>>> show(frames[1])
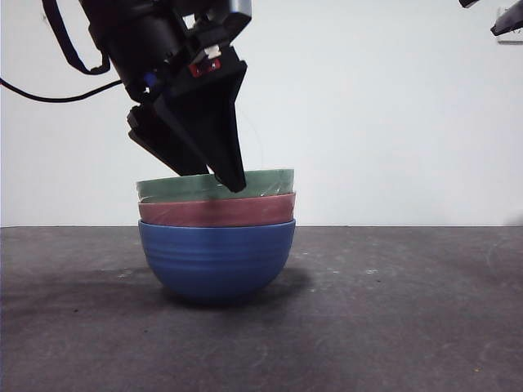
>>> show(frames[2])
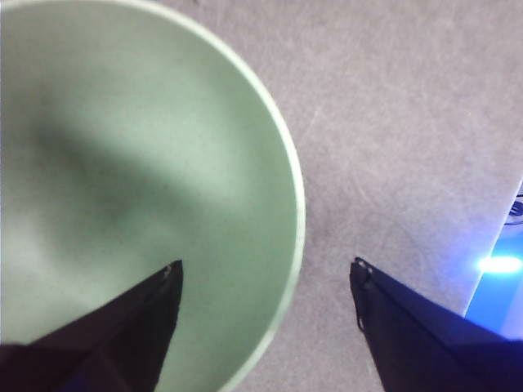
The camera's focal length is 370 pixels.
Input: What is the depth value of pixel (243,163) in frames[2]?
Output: 0.174 meters
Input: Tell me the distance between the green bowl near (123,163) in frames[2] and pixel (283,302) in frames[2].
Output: 0.129 meters
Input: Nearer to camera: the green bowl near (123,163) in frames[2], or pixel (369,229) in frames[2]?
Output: The green bowl near (123,163) in frames[2]
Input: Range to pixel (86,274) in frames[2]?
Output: 0.211 meters
